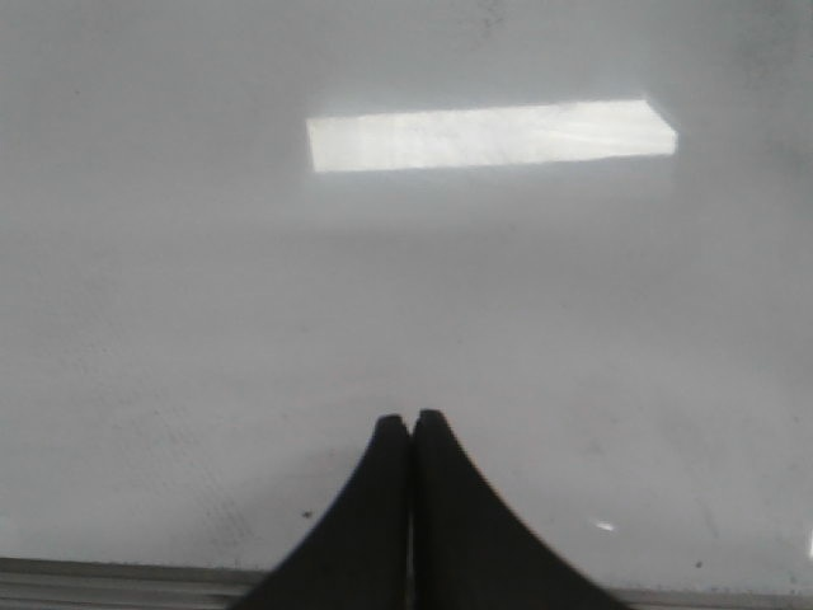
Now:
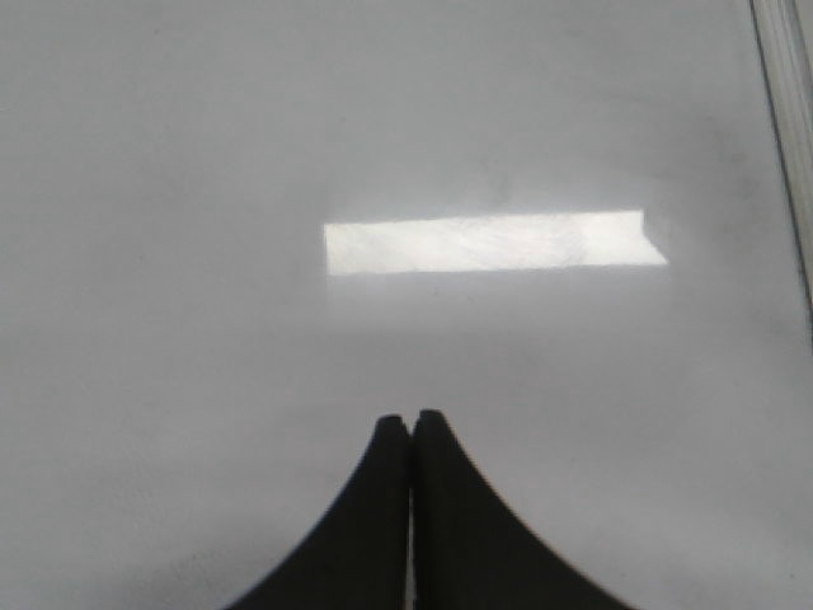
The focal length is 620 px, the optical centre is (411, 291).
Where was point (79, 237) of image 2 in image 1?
[2, 65]
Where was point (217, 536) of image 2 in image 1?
[179, 391]
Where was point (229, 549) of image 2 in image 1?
[192, 403]
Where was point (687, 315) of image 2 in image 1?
[699, 147]
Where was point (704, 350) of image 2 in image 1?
[715, 185]
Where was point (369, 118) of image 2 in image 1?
out of view
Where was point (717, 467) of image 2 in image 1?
[720, 310]
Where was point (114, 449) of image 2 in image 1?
[59, 301]
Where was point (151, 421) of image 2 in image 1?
[98, 271]
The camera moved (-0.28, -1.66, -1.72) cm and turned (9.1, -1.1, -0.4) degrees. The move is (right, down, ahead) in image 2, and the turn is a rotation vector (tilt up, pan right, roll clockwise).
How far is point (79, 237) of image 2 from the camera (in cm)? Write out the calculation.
In image 1: (2, 65)
Lens distortion: small
With the camera's turn undone = (2, 65) rotated by (-9.1, 1.1, 0.4) degrees = (37, 171)
Parallax in y = 171 - 237 = -66 px
Pixels from centre = 171 - 291 = -120 px
Depth = (focal length * move down - pixels from centre * move ahead) / parallax = (620 * (-1.66) - (-120) * (-1.72)) / (-66) = (-1029.2 - 206.4) / (-66) = -1235.6 / (-66) = 18.7 cm
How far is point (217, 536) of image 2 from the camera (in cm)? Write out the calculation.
In image 1: (179, 391)
Lens distortion: small
With the camera's turn undone = (179, 391) rotated by (-9.1, 1.1, 0.4) degrees = (183, 493)
Parallax in y = 493 - 536 = -43 px
Pixels from centre = 493 - 291 = 202 px
Depth = (focal length * move down - pixels from centre * move ahead) / parallax = (620 * (-1.66) - 202 * (-1.72)) / (-43) = (-1029.2 - (-347.44)) / (-43) = -681.76 / (-43) = 15.9 cm
